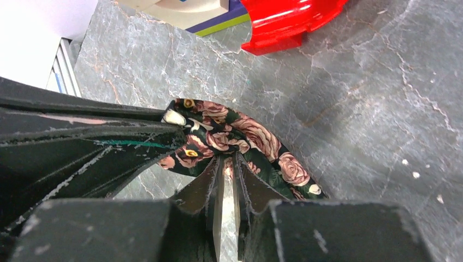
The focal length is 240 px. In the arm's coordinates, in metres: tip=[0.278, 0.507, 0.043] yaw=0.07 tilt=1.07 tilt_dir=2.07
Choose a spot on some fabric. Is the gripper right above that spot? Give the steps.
Fabric: pixel (222, 132)
Where the gripper would land: (227, 158)
Error right in the picture ≈ 0.006 m, ignoring height (the point only appears left of the landing spot because of the viewpoint)
Error up in the picture ≈ 0.016 m
Picture right, in the arm's axes = (cos(yaw), sin(yaw)) = (cos(0.07), sin(0.07)) = (0.998, 0.070)
Picture up, in the arm's axes = (-sin(yaw), cos(yaw)) = (-0.070, 0.998)
Move = error right * picture right + error up * picture up = 0.006 * (0.998, 0.070) + 0.016 * (-0.070, 0.998) = (0.005, 0.016) m
Goal = tip + move = (0.278, 0.507) + (0.005, 0.016) = (0.283, 0.523) m
Length of the move = sqrt(0.005^2 + 0.016^2) = 0.017 m
Lined up (within 0.02 m)? 0.017 < 0.02, so yes
